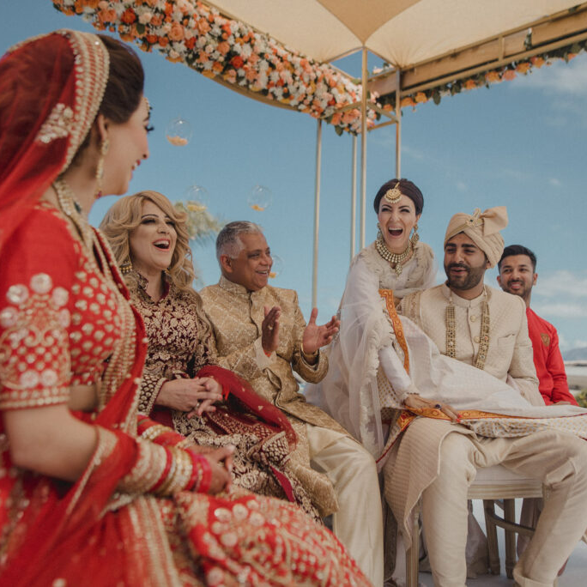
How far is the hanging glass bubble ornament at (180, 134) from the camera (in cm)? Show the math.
Endpoints: (178, 119), (178, 146)
True span ≈ 25.5 cm
Apparent span = 146 - 119 = 27 px
Focal length ≈ 570 px
Depth = focal length × true span / apparent span = 570 × 25.5 / 27 = 538.3 cm
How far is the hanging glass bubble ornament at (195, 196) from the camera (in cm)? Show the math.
Endpoints: (195, 185), (195, 211)
True span ≈ 26.5 cm
Apparent span = 211 - 185 = 26 px
Depth = focal length × true span / apparent span = 570 × 26.5 / 26 = 581.0 cm
